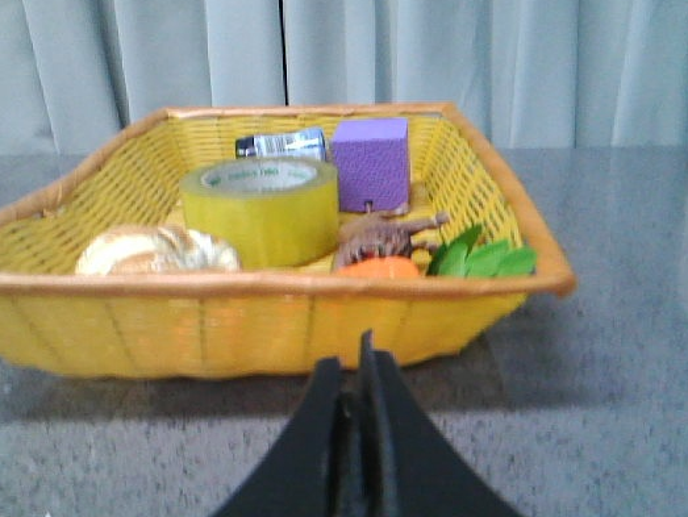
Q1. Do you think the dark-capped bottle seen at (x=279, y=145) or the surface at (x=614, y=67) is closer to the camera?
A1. dark-capped bottle seen at (x=279, y=145)

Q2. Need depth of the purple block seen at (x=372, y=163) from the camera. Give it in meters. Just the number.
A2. 0.504

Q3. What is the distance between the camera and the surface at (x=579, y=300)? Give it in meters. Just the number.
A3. 0.392

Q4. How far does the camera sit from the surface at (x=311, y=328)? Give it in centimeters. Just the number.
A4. 27.8

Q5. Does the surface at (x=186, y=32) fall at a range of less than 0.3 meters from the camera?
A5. no

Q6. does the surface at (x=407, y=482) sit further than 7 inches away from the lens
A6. no

